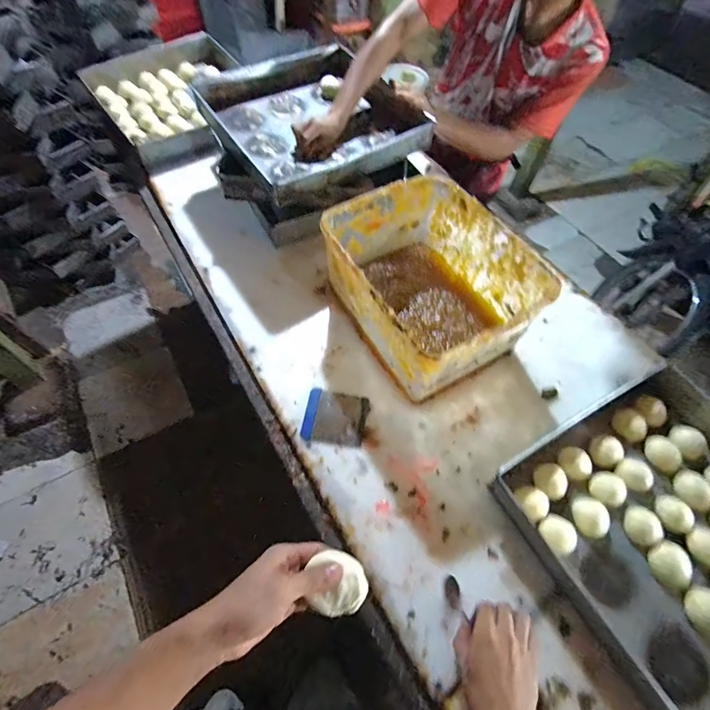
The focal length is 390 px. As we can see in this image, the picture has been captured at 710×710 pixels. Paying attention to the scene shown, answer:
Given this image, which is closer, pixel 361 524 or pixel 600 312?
pixel 361 524

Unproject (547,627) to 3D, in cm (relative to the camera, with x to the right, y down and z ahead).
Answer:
(27.1, 38.3, 54.9)

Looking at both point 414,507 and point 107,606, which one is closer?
point 414,507

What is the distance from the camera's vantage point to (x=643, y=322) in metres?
1.710

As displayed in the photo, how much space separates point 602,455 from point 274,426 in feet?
1.866

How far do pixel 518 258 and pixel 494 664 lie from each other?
595 millimetres

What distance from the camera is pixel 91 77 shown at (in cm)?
114.5

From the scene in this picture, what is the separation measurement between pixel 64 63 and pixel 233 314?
1.773 meters

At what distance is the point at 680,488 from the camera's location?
0.646 m

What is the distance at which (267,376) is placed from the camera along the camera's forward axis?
29.49 inches

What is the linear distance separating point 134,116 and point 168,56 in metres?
0.233

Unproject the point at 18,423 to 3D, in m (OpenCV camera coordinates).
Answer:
(-1.395, 0.282, 1.619)

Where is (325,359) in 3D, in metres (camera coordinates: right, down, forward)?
(-0.059, 0.008, 0.780)

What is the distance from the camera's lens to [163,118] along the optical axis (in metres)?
1.150

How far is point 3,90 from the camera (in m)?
1.270

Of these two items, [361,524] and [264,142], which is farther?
[264,142]

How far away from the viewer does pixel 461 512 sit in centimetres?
63.4

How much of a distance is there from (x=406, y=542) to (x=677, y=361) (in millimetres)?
1528

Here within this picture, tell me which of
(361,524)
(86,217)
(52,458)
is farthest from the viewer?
(86,217)

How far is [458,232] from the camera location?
0.802 metres

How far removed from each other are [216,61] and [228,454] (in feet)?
4.587

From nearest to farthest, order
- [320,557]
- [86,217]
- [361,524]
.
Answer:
1. [320,557]
2. [361,524]
3. [86,217]

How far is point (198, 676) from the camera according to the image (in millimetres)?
363
